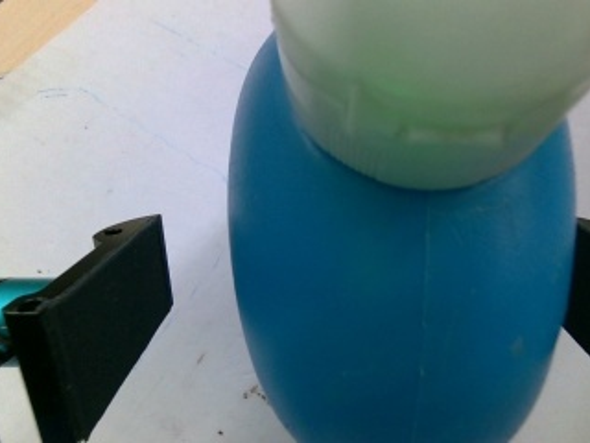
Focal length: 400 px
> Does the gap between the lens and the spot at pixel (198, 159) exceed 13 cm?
yep
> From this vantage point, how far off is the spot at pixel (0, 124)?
approximately 26.9 cm
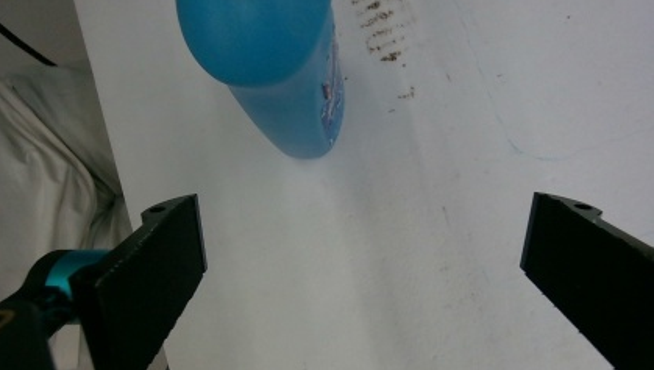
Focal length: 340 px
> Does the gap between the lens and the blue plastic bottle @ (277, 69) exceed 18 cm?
nope
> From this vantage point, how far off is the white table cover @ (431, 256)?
approximately 25.4 cm
